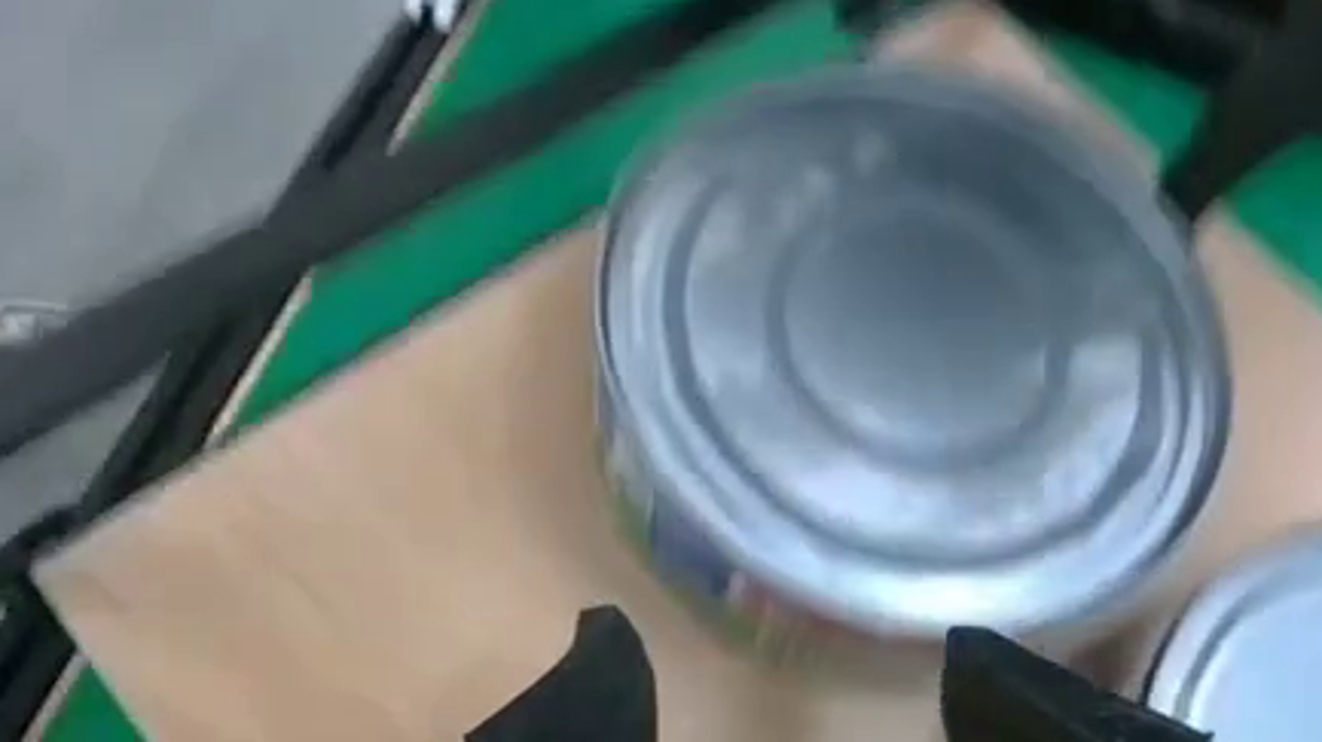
### I'm curious how wide the silver tin at (x=917, y=380) is.
A) 3.4 centimeters
B) 5.3 centimeters
C) 8.2 centimeters
C

